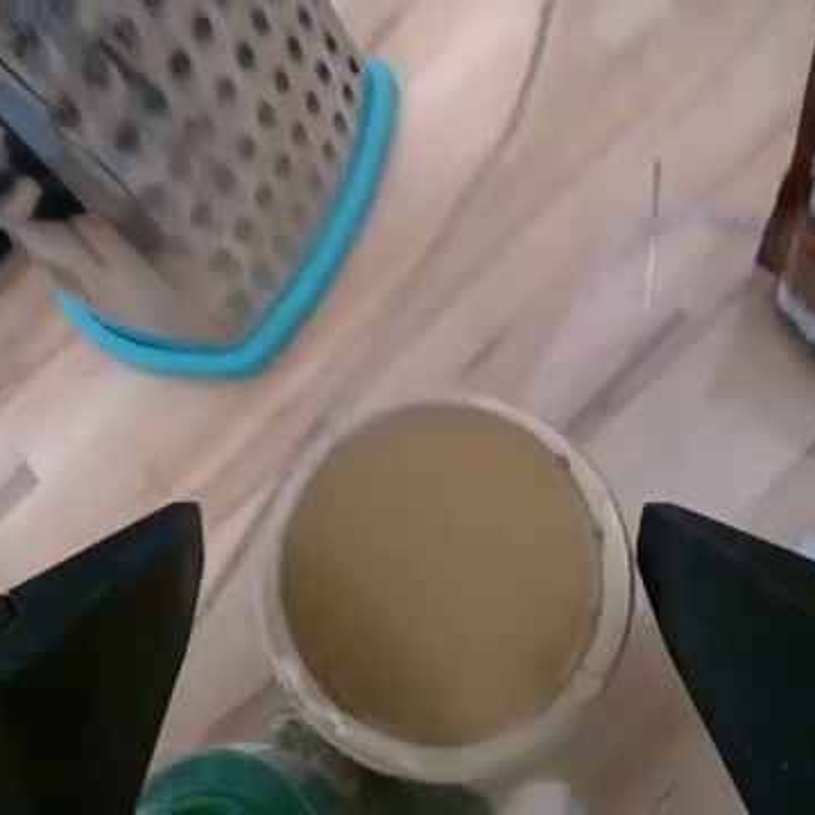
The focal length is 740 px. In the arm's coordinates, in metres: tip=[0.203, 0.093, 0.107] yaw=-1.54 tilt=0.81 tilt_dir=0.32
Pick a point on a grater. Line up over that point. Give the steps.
Grater: pixel (200, 109)
Where the gripper would land: (431, 547)
Gap right in the image ≈ -0.066 m
Gap up in the image ≈ 0.137 m
Image right, in the arm's axes = (cos(yaw), sin(yaw)) = (cos(-1.54), sin(-1.54)) = (0.031, -1.000)
Image up, in the arm's axes = (-sin(yaw), cos(yaw)) = (1.000, 0.031)
Move = gap right * image right + gap up * image up = -0.066 * (0.031, -1.000) + 0.137 * (1.000, 0.031) = (0.135, 0.070) m
Target = tip + move = (0.203, 0.093) + (0.135, 0.070) = (0.338, 0.163) m
Length of the move = sqrt(0.135^2 + 0.070^2) = 0.152 m
Lined up already (within 0.02 m)? 0.152 >= 0.02, so no
